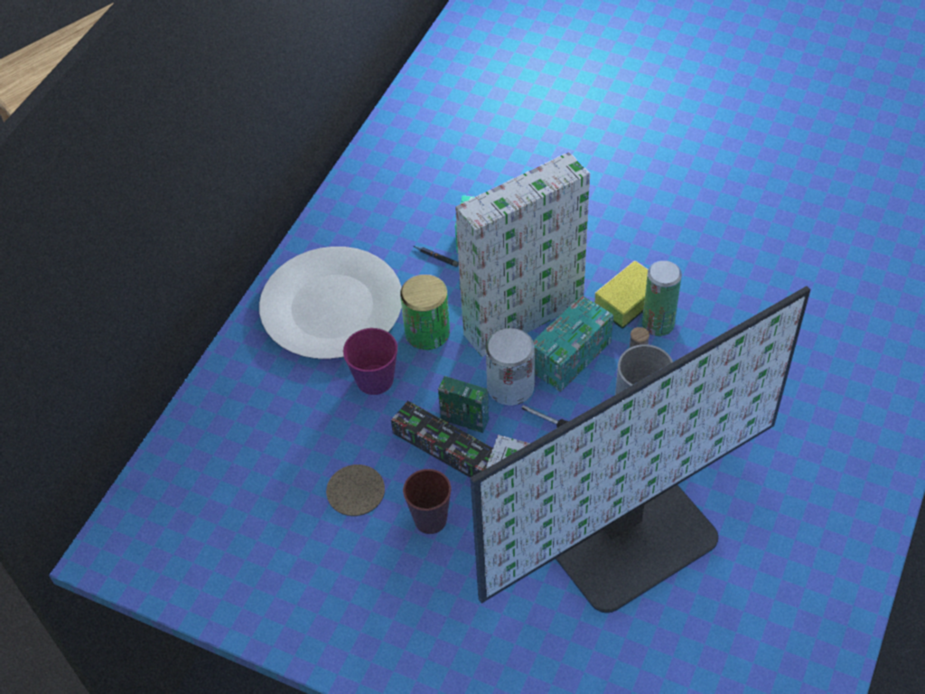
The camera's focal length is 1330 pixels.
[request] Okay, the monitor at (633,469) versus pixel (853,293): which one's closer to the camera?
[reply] monitor at (633,469)
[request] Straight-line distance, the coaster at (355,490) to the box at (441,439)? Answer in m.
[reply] 0.15
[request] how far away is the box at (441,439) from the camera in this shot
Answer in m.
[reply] 2.00
